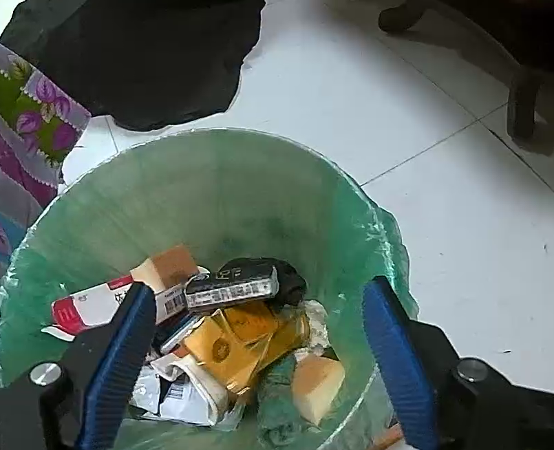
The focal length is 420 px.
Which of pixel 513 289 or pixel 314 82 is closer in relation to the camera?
pixel 513 289

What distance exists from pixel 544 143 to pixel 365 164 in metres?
0.441

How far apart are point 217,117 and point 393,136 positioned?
0.417 metres

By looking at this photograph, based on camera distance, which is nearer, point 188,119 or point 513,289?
point 513,289

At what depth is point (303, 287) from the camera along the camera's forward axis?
0.327 m

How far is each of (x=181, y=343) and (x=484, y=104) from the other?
36.43 inches

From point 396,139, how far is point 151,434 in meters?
0.791

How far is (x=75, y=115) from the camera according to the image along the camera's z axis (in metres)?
0.572

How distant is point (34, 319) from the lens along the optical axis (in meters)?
0.236

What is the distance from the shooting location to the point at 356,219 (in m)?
0.234

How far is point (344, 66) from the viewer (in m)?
1.041

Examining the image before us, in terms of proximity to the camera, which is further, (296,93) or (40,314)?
(296,93)

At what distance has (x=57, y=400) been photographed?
71 mm

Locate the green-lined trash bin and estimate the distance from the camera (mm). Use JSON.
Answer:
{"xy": [325, 187], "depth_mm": 258}

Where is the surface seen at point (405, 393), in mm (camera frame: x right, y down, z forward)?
(29, 38, 87)

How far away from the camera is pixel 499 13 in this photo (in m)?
0.813

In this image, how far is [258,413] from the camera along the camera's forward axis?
0.862 feet

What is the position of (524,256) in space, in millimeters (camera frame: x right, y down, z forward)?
(466, 69, 701)
